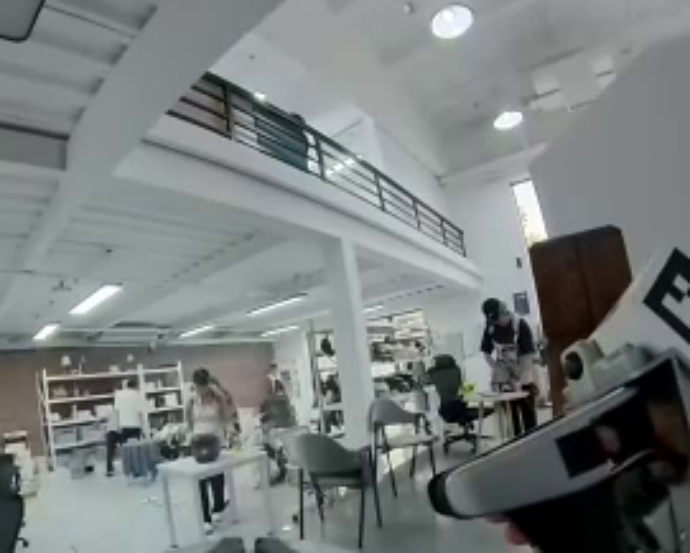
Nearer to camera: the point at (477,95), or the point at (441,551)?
The point at (441,551) sits closer.
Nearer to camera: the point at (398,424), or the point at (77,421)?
The point at (398,424) sits closer.
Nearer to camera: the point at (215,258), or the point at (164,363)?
The point at (215,258) sits closer.
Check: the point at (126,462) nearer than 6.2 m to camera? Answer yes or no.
yes
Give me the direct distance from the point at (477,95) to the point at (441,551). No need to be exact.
7.3 m
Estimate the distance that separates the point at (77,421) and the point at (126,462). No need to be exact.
Roughly 1.0 m.
